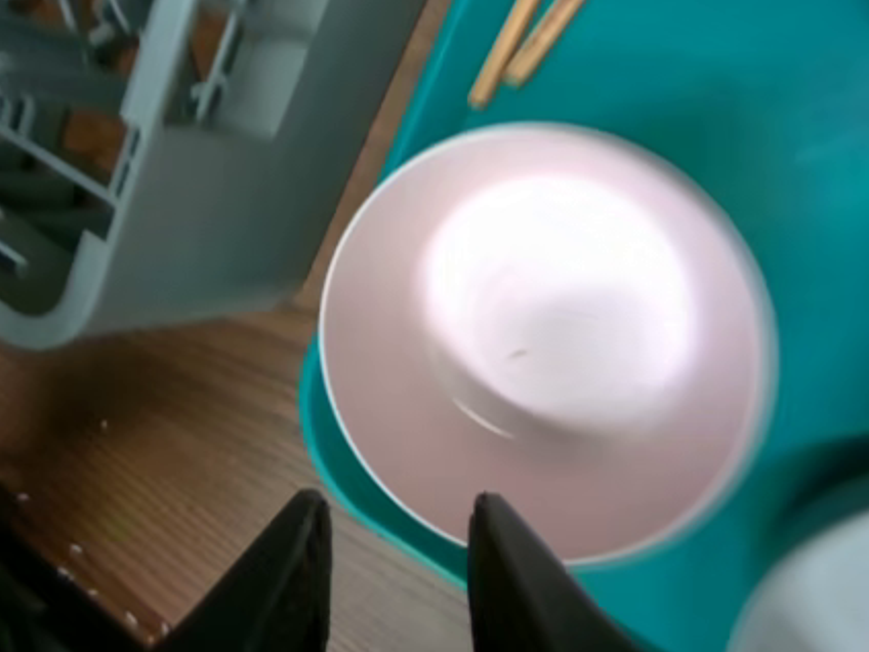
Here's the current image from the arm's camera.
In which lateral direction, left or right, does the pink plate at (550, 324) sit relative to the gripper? right
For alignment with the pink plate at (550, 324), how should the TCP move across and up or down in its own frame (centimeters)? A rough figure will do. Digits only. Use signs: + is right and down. 5, 3
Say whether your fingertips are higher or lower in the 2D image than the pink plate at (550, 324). lower
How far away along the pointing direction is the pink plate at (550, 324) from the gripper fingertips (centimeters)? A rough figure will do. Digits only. 12
